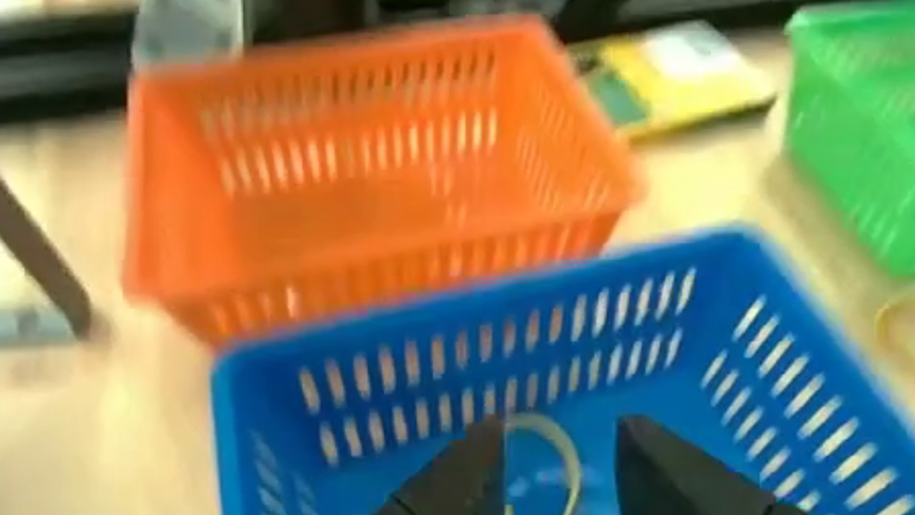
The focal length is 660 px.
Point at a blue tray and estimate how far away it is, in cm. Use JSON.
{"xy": [672, 330], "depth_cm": 20.9}
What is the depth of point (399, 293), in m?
0.197
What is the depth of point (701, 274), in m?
0.194
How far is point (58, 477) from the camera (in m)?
0.200
